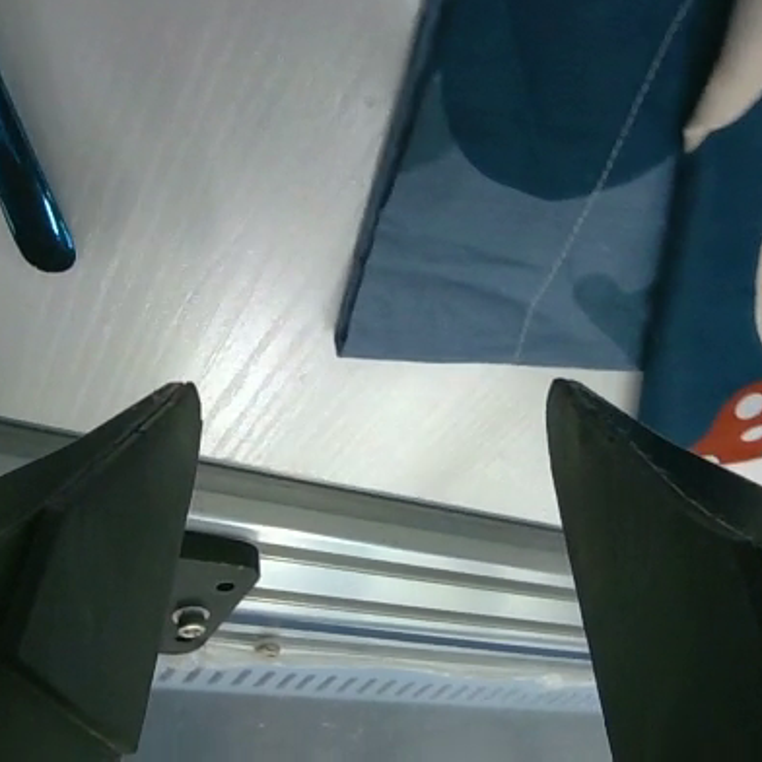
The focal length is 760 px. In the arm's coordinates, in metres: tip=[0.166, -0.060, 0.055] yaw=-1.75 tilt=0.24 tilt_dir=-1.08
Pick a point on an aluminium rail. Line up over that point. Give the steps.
Aluminium rail: pixel (376, 588)
Going straight down, the gripper lands at: (338, 263)
Error right in the image ≈ 0.009 m
Error up in the image ≈ -0.173 m
Image right, in the arm's axes = (cos(yaw), sin(yaw)) = (cos(-1.75), sin(-1.75)) = (-0.178, -0.984)
Image up, in the arm's axes = (-sin(yaw), cos(yaw)) = (0.984, -0.178)
Move = error right × image right + error up × image up = 0.009 × (-0.178, -0.984) + (-0.173) × (0.984, -0.178) = (-0.172, 0.022) m
New position = tip + move = (0.166, -0.060) + (-0.172, 0.022) = (-0.006, -0.038) m
Distance to move = √((-0.172)² + 0.022²) = 0.173 m
Lined up to begin with (within 0.02 m)? 0.173 ≥ 0.02, so no
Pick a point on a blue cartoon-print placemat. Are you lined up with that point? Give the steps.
Blue cartoon-print placemat: pixel (589, 121)
Going straight down, the gripper lands at: (338, 263)
Error right in the image ≈ 0.055 m
Error up in the image ≈ 0.034 m
Image right, in the arm's axes = (cos(yaw), sin(yaw)) = (cos(-1.75), sin(-1.75)) = (-0.178, -0.984)
Image up, in the arm's axes = (-sin(yaw), cos(yaw)) = (0.984, -0.178)
Move = error right × image right + error up × image up = 0.055 × (-0.178, -0.984) + 0.034 × (0.984, -0.178) = (0.024, -0.060) m
New position = tip + move = (0.166, -0.060) + (0.024, -0.060) = (0.190, -0.120) m
Distance to move = √(0.024² + (-0.060)²) = 0.065 m
Lined up (within 0.02 m)? 0.065 ≥ 0.02, so no
